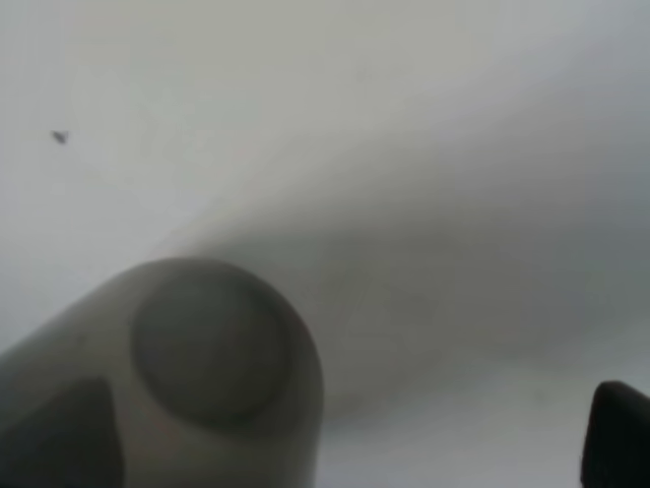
- lens-to-spot at pixel column 613, row 188 distance (centimetres): 17
- the cup @ column 207, row 352 z-depth (centimetres): 19
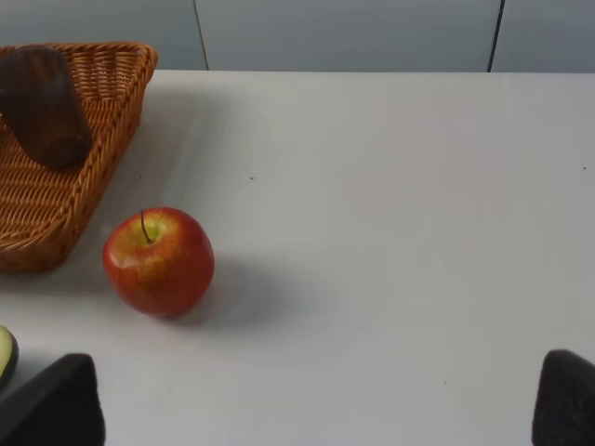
- lens-to-spot at pixel column 579, row 260 distance (centimetres): 47
- the apple @ column 159, row 261 z-depth (centimetres): 41
